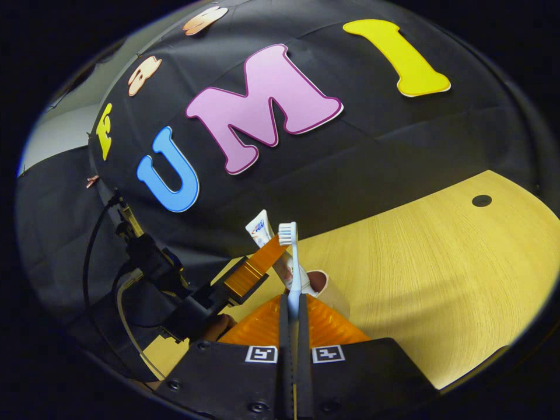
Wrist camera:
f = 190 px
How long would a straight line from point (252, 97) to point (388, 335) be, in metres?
Estimated: 0.602 m.
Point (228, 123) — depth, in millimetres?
I'd say 434 mm.
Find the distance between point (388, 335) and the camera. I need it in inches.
Estimated at 6.9 in.
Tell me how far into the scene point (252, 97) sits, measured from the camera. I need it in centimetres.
It's 37.9 cm away.
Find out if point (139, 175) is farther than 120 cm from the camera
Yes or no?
no
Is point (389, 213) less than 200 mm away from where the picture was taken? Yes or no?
no
